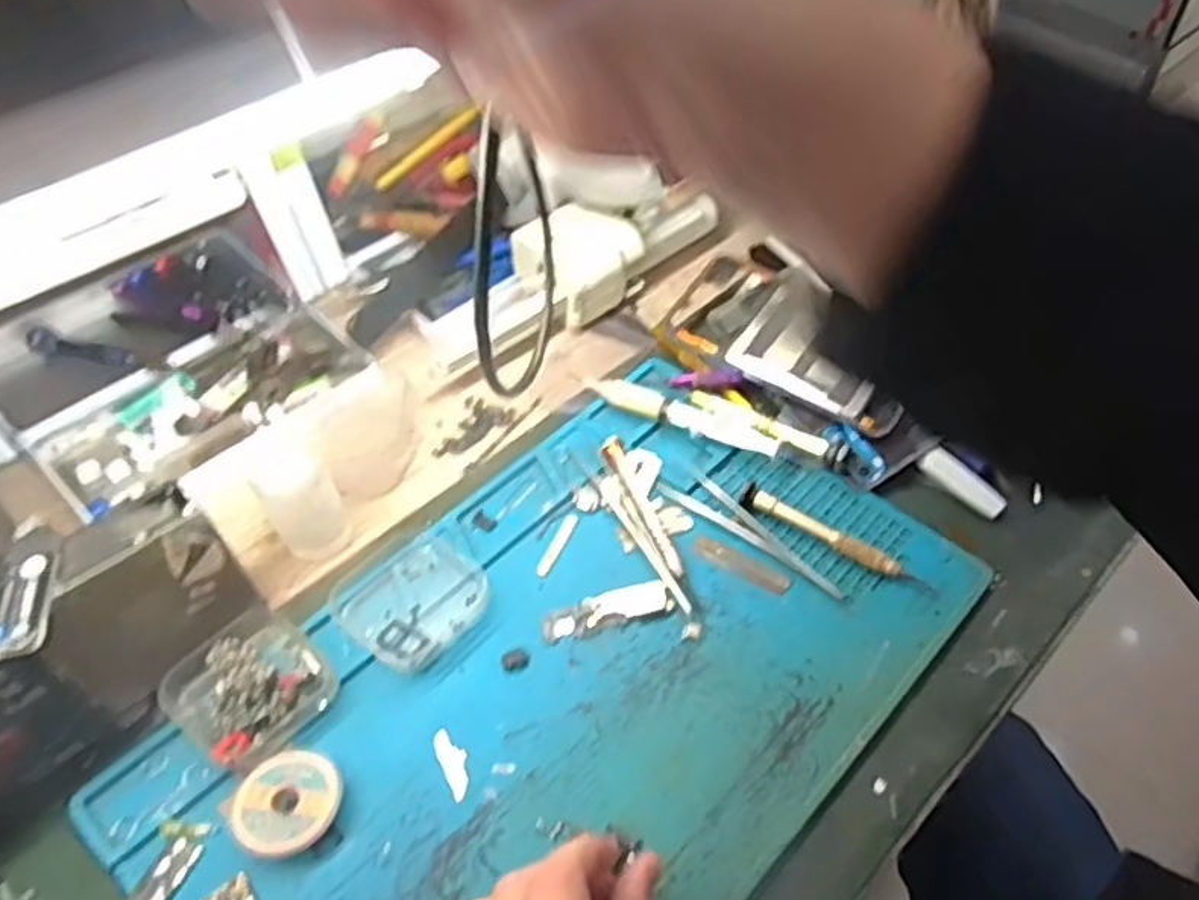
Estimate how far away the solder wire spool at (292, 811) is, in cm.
37.2
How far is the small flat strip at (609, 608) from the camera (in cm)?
43.8
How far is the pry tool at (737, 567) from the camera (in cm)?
45.5
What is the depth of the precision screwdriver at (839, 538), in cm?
46.0
